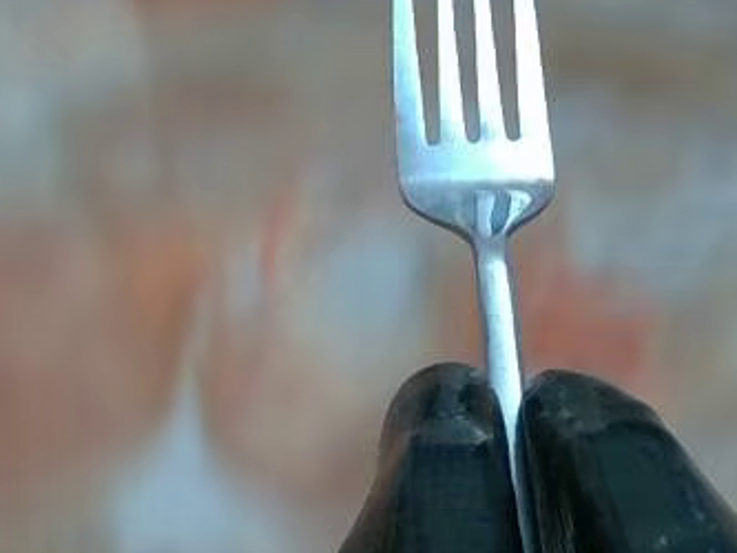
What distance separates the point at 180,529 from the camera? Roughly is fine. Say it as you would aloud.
Seventeen centimetres
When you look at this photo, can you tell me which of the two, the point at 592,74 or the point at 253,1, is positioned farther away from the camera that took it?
The point at 253,1
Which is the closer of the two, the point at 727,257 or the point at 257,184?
The point at 727,257
